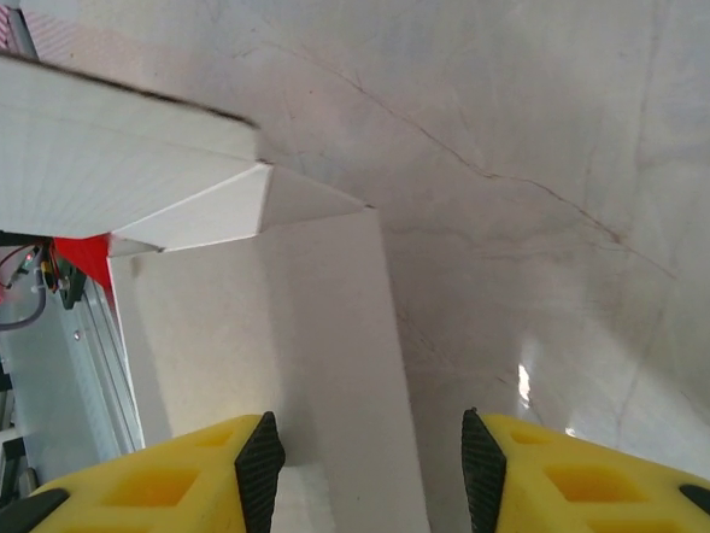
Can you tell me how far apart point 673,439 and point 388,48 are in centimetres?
13.2

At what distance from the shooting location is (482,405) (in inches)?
5.36

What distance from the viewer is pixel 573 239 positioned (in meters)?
0.11

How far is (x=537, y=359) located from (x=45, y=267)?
0.51 m

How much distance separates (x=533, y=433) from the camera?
0.254ft

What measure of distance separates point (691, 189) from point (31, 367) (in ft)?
2.49

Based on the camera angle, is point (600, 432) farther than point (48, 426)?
No

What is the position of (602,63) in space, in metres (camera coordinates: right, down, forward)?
(0.056, -0.046, 0.105)

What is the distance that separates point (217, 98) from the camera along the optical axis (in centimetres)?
23.1

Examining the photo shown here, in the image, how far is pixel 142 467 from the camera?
0.230 ft

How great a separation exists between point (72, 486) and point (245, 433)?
2.5cm

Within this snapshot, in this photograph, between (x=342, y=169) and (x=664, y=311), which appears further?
(x=342, y=169)

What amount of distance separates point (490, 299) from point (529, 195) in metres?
0.03

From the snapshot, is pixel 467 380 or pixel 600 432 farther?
pixel 467 380

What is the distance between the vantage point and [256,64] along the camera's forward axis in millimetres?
205

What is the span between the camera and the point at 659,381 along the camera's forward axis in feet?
0.34

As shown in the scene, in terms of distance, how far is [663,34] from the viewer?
0.10m

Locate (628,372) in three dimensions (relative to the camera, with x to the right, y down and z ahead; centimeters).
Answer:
(6.3, 2.4, 10.7)

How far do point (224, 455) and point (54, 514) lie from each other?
22 mm

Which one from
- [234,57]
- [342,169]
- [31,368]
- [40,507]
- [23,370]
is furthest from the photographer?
[23,370]

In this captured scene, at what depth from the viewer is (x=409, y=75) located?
145 millimetres

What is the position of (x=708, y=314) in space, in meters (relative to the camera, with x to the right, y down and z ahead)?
(0.072, 0.010, 0.095)

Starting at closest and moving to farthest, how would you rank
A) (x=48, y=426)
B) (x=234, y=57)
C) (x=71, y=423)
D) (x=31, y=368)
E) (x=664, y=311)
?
1. (x=664, y=311)
2. (x=234, y=57)
3. (x=71, y=423)
4. (x=48, y=426)
5. (x=31, y=368)
